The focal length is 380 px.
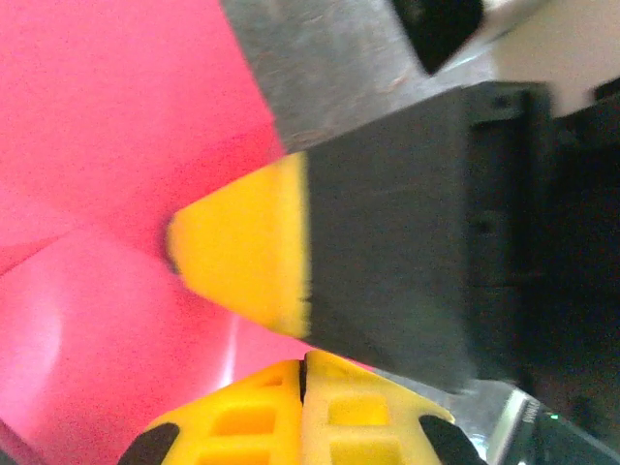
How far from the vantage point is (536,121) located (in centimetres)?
7.7

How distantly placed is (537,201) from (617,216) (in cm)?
1.5

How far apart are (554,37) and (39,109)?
11.9cm

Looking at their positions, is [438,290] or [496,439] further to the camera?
[496,439]

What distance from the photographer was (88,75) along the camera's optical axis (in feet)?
0.263

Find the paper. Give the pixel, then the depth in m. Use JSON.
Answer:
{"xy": [107, 126], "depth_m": 0.083}

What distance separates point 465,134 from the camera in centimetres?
7.0

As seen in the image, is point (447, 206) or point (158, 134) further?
point (158, 134)

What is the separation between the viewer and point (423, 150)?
0.069m

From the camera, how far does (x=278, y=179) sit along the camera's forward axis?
0.227ft

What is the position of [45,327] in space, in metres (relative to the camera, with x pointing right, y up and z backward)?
(-0.052, -0.019, -0.075)

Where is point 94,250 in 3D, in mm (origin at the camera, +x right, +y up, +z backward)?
(-45, -4, -81)

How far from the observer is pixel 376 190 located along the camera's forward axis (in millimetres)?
69

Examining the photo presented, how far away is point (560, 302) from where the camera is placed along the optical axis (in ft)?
0.237

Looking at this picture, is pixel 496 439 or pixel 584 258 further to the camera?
pixel 496 439

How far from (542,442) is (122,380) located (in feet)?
1.099

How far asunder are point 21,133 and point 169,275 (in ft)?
0.137

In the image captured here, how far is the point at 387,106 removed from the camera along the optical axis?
16.3 cm
